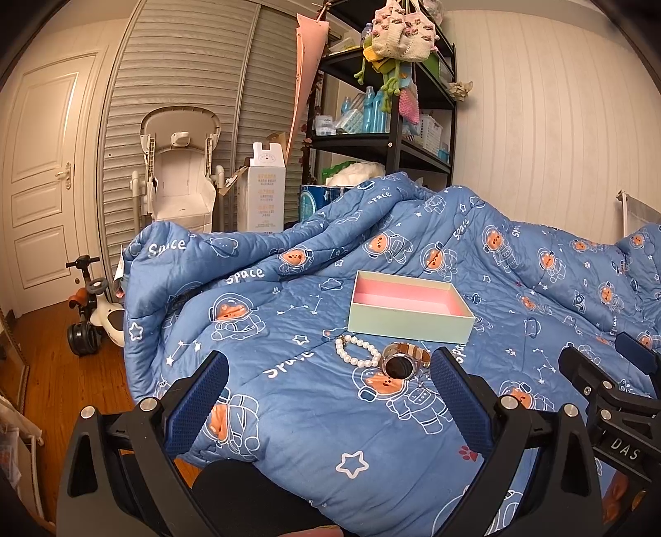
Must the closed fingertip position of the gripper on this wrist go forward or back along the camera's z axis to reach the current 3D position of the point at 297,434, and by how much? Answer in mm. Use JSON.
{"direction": "forward", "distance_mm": 67}

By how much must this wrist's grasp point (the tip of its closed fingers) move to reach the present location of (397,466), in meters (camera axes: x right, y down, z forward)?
(0.058, 0.127, 0.036)

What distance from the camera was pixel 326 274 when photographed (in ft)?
1.869

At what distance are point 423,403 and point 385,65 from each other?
1.044m

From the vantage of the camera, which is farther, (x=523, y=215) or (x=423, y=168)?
(x=423, y=168)

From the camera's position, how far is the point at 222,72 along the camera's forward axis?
111.6 cm

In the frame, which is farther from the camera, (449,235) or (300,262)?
(449,235)

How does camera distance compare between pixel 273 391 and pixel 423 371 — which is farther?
pixel 423 371

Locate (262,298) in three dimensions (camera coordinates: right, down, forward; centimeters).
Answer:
(-11.4, 3.4, 42.0)

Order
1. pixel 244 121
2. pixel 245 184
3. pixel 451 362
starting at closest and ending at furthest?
pixel 451 362 < pixel 245 184 < pixel 244 121

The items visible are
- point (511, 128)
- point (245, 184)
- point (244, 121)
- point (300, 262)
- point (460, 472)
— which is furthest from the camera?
point (244, 121)

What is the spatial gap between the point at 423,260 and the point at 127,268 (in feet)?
2.093

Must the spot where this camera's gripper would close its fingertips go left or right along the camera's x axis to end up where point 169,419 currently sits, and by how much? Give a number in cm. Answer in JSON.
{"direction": "left", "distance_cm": 5.1}

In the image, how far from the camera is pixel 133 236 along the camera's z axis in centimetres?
109.1

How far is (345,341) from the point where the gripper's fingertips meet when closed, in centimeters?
23.2

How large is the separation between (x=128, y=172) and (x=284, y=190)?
40.38 inches

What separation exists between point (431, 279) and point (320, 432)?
46.9 centimetres

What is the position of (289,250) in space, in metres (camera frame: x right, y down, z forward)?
(-0.087, -0.060, 0.542)

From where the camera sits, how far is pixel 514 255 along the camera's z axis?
1.808 feet

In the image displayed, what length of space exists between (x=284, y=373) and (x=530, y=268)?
2.188 feet

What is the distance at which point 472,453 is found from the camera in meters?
0.168

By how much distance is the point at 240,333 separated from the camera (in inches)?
12.88

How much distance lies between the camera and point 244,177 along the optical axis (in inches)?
28.41

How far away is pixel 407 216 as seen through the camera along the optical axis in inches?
23.00

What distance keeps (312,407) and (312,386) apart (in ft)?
0.103

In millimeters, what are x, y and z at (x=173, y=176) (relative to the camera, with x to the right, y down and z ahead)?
(-881, -573, 1146)

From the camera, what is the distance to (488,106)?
3.504 ft
